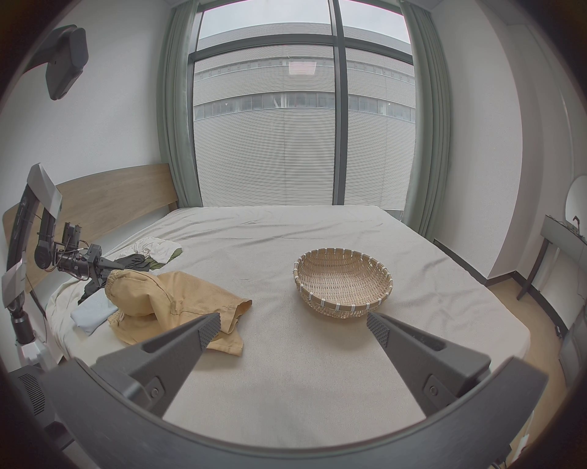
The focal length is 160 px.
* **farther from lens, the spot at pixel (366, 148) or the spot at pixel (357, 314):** The spot at pixel (366, 148).
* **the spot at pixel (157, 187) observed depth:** 1.12 m.
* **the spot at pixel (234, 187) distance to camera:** 1.45 m.
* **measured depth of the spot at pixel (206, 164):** 1.36 m.
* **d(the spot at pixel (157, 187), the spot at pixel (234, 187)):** 0.72 m.
